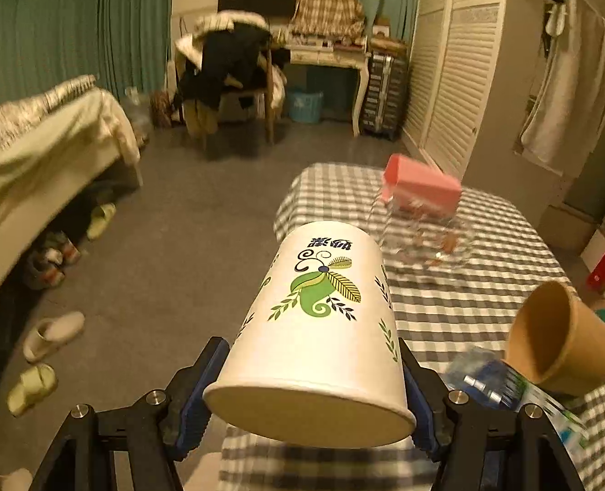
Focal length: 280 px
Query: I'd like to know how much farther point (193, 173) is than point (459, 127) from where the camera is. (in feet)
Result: Around 1.0 feet.
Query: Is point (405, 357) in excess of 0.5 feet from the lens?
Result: No.
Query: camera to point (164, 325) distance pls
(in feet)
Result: Around 2.4 feet.
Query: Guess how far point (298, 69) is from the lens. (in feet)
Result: Around 7.0 feet.
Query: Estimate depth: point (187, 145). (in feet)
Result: Around 6.0 feet.
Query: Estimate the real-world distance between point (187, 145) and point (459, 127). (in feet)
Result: Around 5.7 feet.
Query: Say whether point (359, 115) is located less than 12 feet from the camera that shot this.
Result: Yes.
